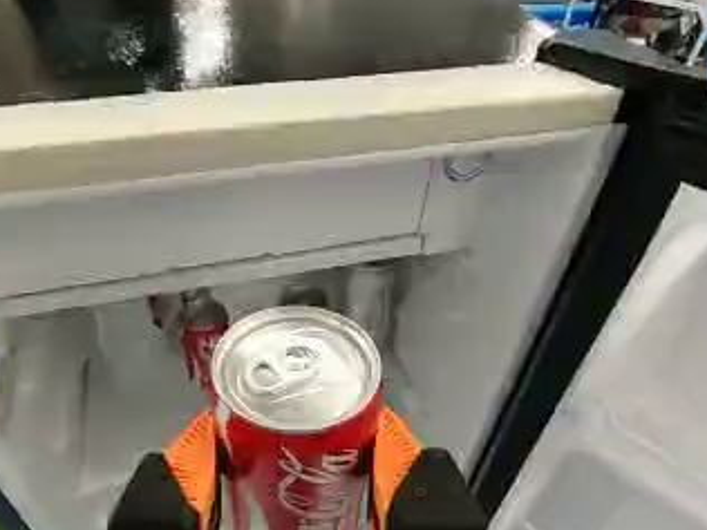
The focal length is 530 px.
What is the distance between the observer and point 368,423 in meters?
0.160

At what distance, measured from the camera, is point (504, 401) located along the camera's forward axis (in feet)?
1.569

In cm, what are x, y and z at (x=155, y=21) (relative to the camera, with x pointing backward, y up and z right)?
(-37.2, 16.2, -13.4)

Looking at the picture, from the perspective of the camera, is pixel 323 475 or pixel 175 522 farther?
pixel 323 475

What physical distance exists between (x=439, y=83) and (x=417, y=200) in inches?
5.29

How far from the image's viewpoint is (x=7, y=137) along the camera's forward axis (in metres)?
0.226

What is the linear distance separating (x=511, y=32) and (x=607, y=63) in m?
0.087

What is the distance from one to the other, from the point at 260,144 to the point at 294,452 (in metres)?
0.159

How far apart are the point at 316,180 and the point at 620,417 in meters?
0.253

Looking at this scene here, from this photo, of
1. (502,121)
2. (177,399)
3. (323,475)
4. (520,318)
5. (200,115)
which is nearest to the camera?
(323,475)

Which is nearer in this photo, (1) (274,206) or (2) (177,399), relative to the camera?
(1) (274,206)

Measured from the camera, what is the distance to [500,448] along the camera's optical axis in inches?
18.62

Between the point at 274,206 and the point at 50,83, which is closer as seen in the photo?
the point at 50,83

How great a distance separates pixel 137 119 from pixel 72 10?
210mm

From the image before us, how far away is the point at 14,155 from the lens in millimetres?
223

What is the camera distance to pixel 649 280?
33.9 centimetres

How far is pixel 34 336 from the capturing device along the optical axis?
452 millimetres

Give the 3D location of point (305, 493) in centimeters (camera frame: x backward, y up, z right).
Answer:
(-16.4, -7.4, -1.5)

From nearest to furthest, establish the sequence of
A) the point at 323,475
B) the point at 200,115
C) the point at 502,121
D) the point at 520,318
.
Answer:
the point at 323,475 → the point at 200,115 → the point at 502,121 → the point at 520,318

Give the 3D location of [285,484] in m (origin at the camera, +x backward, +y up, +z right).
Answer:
(-0.161, -0.070, -0.021)

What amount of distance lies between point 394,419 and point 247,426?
5.8 centimetres

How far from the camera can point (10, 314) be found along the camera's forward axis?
0.370 metres

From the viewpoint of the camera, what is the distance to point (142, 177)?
0.254 meters
